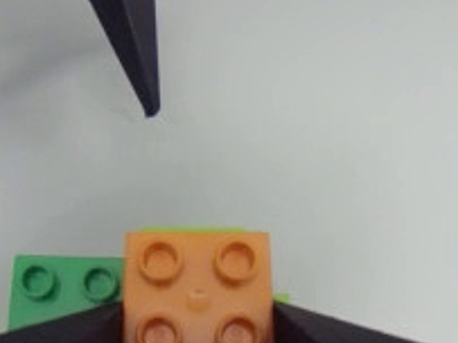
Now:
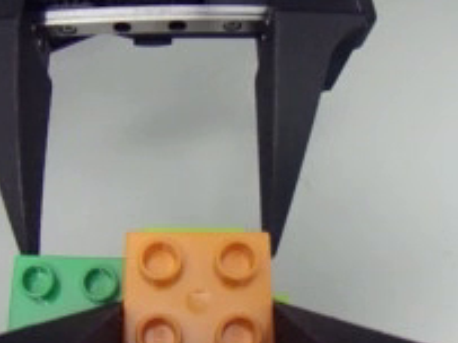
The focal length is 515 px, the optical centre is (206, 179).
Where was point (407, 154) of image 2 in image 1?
[233, 77]
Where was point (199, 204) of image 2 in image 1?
[21, 146]
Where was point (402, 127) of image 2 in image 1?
[229, 51]
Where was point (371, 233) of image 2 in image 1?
[194, 158]
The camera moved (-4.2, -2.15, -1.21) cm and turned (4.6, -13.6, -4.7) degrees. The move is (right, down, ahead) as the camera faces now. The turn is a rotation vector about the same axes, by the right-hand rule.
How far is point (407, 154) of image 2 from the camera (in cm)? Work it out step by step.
Same point in image 1: (233, 77)
Lens distortion: too large to triangulate
Depth ≈ 38.0 cm
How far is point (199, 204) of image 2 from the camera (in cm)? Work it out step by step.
Same point in image 1: (21, 146)
Lens distortion: too large to triangulate
Depth ≈ 40.9 cm
